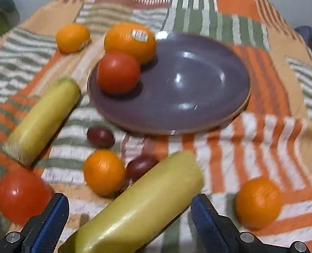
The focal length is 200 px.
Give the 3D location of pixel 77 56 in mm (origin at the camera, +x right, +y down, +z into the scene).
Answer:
(-129, -123, 308)

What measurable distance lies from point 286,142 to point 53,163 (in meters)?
0.238

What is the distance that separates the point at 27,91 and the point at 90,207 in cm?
21.4

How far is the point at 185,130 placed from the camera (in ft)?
0.568

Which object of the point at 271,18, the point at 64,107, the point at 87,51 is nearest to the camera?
the point at 64,107

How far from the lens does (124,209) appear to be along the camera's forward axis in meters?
0.112

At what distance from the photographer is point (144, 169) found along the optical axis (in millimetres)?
151

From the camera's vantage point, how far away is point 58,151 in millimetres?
174

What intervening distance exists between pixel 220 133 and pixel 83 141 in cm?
12.9

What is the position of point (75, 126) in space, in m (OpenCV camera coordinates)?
(-0.081, -0.001, 0.193)

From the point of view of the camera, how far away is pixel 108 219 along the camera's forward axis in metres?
0.107

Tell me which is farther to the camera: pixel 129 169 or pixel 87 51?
pixel 87 51

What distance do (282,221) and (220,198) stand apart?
0.060 m

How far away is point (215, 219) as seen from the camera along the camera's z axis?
8.4 centimetres

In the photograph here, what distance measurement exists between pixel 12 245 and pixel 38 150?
13.1 cm

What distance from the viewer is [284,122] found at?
17.4 cm

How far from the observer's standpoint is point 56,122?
0.618 ft

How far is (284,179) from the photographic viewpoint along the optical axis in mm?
155

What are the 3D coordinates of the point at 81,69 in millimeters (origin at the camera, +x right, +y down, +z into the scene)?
(-100, -80, 254)

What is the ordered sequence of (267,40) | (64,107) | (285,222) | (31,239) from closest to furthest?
(31,239) < (285,222) < (64,107) < (267,40)

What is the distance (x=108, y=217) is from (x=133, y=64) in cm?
15.7

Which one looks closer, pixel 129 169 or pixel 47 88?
pixel 129 169

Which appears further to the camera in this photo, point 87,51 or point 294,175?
point 87,51
